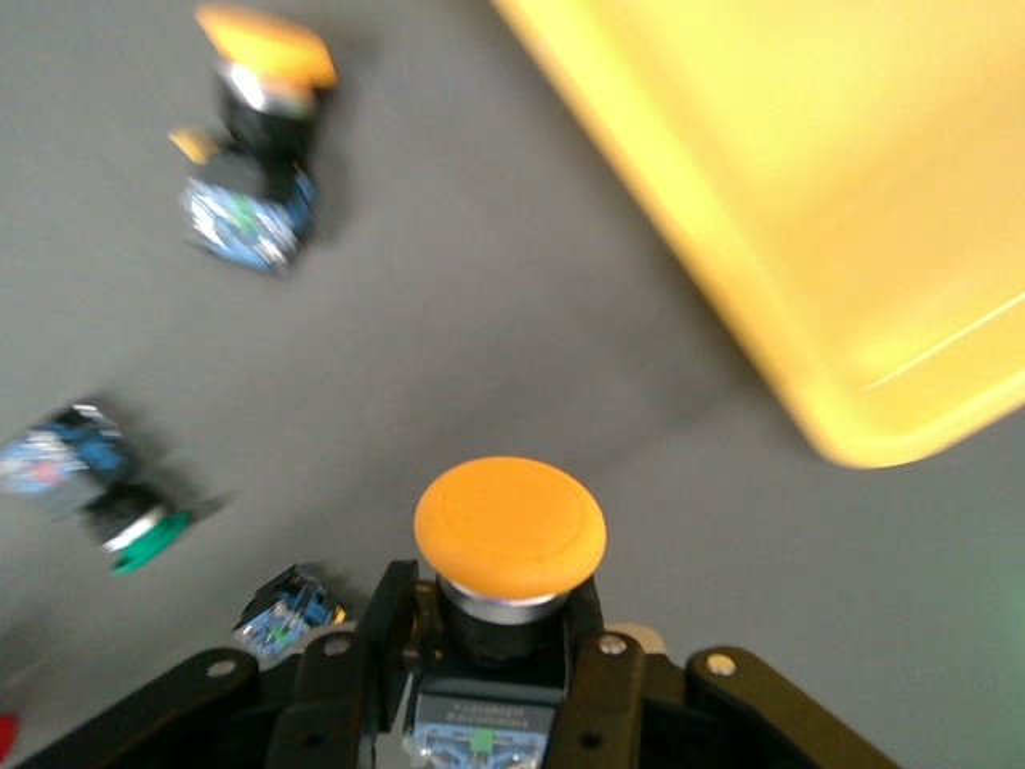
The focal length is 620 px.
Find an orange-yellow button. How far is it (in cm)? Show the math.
Location: (510, 529)
Edges: (415, 528), (604, 528)
Size in pixels = 604 - 415 = 189 px
Physical size ≈ 3.7 cm
Depth = focal length · physical size / size in pixels = 620 · 3.7 / 189 = 12.1 cm
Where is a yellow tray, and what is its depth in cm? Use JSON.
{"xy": [824, 152], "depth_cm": 23.6}
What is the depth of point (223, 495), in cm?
31.3
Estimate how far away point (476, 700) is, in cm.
13.0
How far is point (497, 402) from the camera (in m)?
0.29
